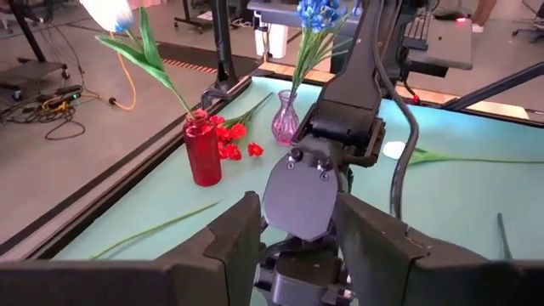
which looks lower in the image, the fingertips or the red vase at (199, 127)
The fingertips
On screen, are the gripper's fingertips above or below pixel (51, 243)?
Above
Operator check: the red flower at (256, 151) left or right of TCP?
Left
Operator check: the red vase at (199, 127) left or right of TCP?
Left
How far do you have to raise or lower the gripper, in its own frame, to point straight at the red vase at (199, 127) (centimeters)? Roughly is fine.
5cm down
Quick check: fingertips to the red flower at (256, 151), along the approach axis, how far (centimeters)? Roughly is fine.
41cm
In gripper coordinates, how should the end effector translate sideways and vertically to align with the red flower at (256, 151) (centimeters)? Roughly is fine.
5cm left / 12cm down
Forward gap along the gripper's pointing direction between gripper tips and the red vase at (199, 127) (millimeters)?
327mm
